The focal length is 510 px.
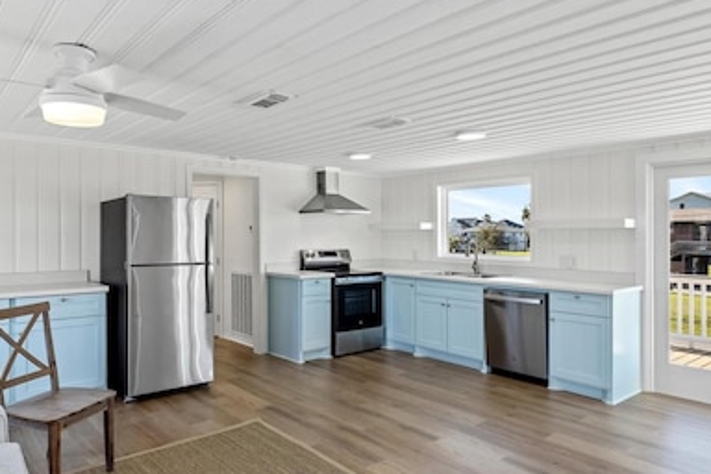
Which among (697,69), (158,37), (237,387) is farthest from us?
(237,387)

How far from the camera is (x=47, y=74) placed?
101 inches

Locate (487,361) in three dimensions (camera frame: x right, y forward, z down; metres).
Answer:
(1.28, 5.24, 1.25)

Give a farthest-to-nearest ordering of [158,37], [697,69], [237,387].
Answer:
[237,387], [697,69], [158,37]

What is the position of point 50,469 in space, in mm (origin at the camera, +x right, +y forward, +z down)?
(-1514, 2375, 1150)

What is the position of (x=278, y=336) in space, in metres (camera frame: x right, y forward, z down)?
(-0.90, 5.73, 1.13)

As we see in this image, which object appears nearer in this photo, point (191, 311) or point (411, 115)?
point (411, 115)

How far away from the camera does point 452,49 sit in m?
2.36

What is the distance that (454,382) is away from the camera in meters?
4.88

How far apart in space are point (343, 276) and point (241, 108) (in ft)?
9.56

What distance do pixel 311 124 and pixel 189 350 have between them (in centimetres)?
226

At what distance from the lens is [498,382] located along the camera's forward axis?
4926 millimetres

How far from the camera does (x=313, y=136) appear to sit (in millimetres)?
4280

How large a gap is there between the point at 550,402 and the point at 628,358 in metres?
0.83

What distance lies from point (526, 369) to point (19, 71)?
15.2ft

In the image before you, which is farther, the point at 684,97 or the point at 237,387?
the point at 237,387

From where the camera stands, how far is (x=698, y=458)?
334cm

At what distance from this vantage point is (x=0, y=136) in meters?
4.01

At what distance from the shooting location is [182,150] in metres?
4.95

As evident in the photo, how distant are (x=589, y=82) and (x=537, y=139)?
1672 mm

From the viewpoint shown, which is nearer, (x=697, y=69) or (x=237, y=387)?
(x=697, y=69)

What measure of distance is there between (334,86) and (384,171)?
384 centimetres

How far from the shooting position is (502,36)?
2232mm
